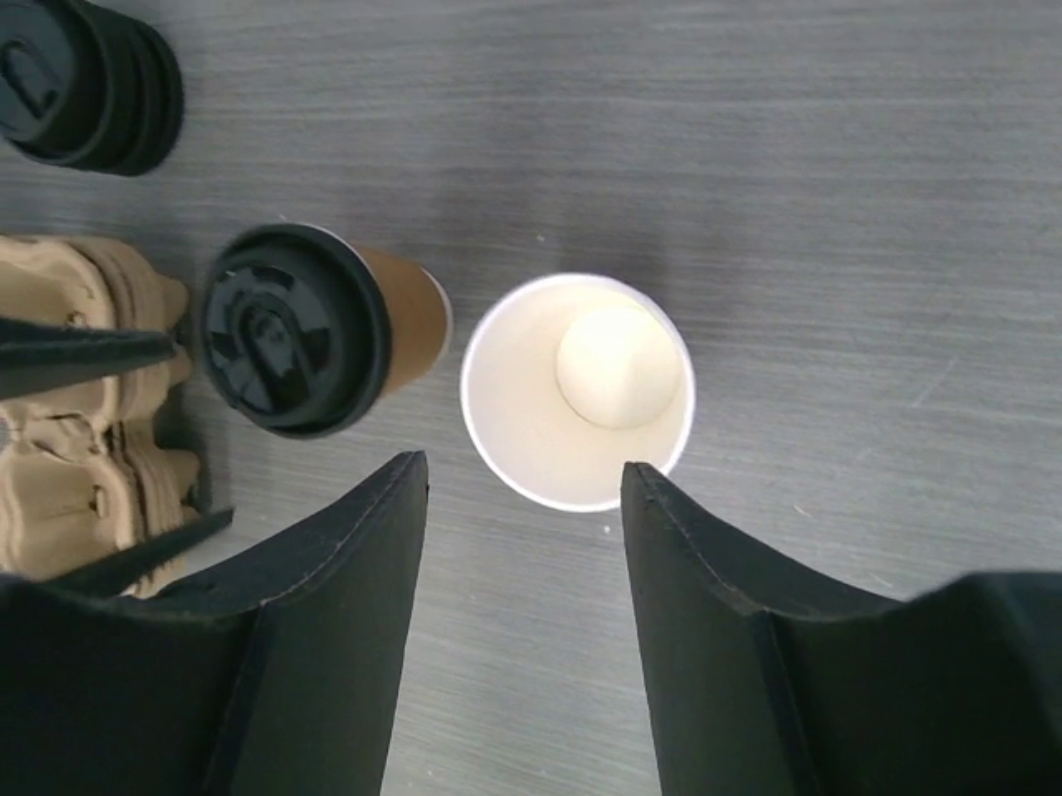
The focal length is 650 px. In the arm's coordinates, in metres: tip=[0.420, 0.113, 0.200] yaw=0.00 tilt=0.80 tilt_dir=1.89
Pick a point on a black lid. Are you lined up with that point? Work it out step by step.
Black lid: at (50, 50)
Going straight down, the gripper lands at: (640, 391)
Error right in the image ~ -0.286 m
Error up in the image ~ 0.166 m
Image right, in the arm's axes = (cos(yaw), sin(yaw)) = (cos(0.00), sin(0.00)) = (1.000, 0.000)
Image up, in the arm's axes = (-sin(yaw), cos(yaw)) = (0.000, 1.000)
Move = error right * image right + error up * image up = -0.286 * (1.000, 0.000) + 0.166 * (0.000, 1.000) = (-0.286, 0.166) m
Goal = tip + move = (0.420, 0.113) + (-0.286, 0.166) = (0.134, 0.279) m
Distance to move = sqrt((-0.286)**2 + 0.166**2) = 0.331 m
Lined up (within 0.02 m)? 0.331 >= 0.02, so no
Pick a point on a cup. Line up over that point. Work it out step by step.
Cup: at (319, 324)
Going straight down, the gripper lands at: (640, 391)
Error right in the image ~ -0.106 m
Error up in the image ~ 0.033 m
Image right, in the arm's axes = (cos(yaw), sin(yaw)) = (cos(0.00), sin(0.00)) = (1.000, 0.000)
Image up, in the arm's axes = (-sin(yaw), cos(yaw)) = (0.000, 1.000)
Move = error right * image right + error up * image up = -0.106 * (1.000, 0.000) + 0.033 * (0.000, 1.000) = (-0.106, 0.033) m
Goal = tip + move = (0.420, 0.113) + (-0.106, 0.033) = (0.314, 0.146) m
Distance to move = sqrt((-0.106)**2 + 0.033**2) = 0.111 m
Lined up before the move (within 0.02 m)? 0.111 >= 0.02, so no
